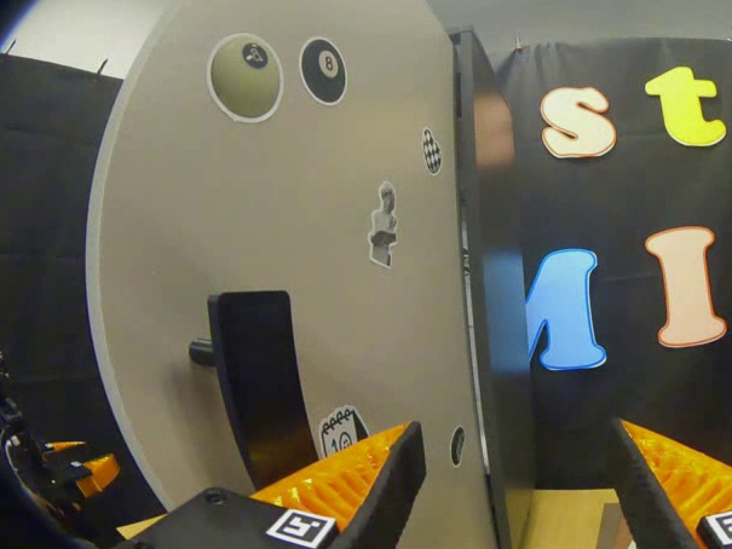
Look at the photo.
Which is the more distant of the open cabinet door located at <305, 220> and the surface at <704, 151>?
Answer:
the surface at <704, 151>
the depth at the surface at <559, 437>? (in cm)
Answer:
About 70.3 cm from the camera.
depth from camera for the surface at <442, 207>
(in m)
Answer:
The surface at <442, 207> sits about 0.325 m away.
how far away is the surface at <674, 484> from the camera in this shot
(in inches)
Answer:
Somewhere near 2.6 in.
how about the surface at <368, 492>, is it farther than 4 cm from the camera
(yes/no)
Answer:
Yes
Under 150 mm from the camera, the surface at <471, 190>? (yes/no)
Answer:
No
